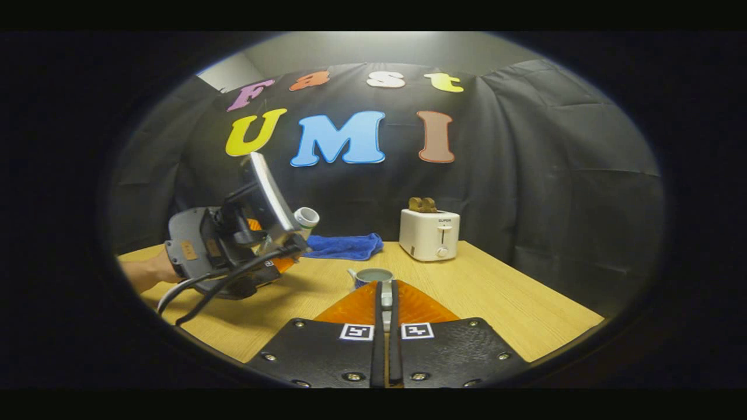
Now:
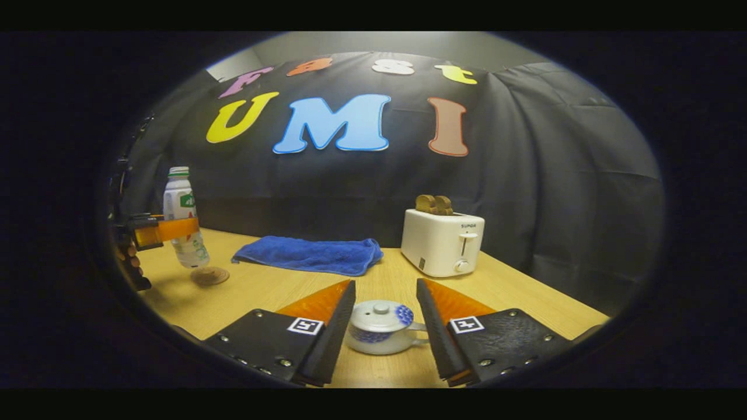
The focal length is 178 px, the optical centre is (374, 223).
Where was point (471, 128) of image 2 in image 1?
[458, 134]
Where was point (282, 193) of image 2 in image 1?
[301, 199]
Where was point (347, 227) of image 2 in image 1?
[355, 225]
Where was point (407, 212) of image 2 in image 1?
[402, 211]
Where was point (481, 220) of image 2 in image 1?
[456, 216]
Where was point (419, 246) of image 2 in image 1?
[410, 237]
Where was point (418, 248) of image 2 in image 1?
[410, 239]
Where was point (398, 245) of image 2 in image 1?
[397, 238]
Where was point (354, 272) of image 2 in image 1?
[361, 258]
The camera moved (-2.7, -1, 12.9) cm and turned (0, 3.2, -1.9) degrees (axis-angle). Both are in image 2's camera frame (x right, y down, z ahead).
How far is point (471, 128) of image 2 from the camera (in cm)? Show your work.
Match in image 1: (458, 134)
Lens distortion: too large to triangulate
Estimated depth ≈ 46.1 cm
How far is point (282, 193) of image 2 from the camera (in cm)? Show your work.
Match in image 1: (301, 199)
Lens distortion: too large to triangulate
Estimated depth ≈ 48.4 cm
